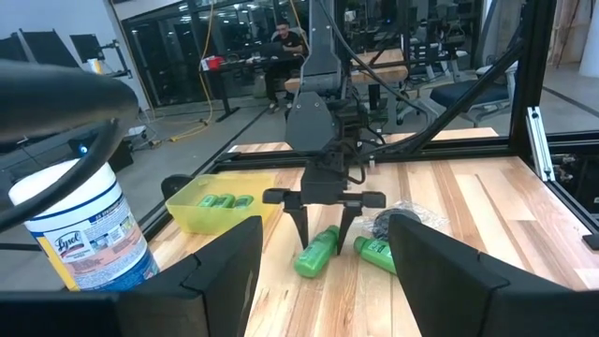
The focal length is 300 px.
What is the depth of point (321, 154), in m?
0.432
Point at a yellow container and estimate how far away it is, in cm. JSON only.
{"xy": [202, 220], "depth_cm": 56.3}
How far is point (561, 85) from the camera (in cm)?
344.7
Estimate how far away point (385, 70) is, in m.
1.895
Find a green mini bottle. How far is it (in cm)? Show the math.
Location: (309, 265)
Edges: (309, 243), (329, 258)
Span in the image = √((329 - 309)² + (258 - 243)²) = 25 px
Real span ≈ 3.7 cm
Distance = focal length × real span / span in the image = 300 × 3.7 / 25 = 44.4 cm
